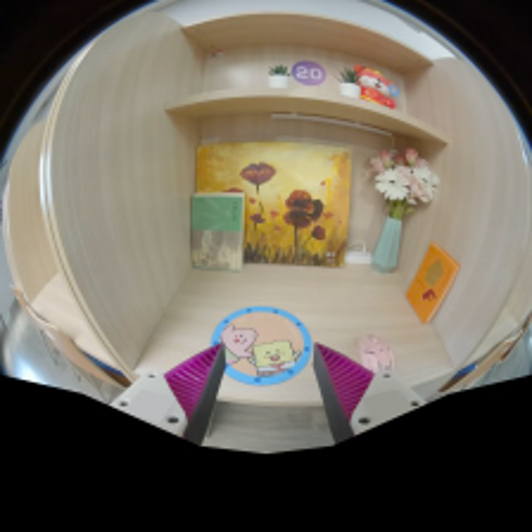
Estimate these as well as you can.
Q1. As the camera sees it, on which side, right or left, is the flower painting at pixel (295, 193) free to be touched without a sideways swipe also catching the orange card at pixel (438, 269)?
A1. left

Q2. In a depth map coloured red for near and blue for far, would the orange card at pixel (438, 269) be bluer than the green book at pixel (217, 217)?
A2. no

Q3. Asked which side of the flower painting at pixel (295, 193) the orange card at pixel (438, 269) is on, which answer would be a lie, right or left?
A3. left

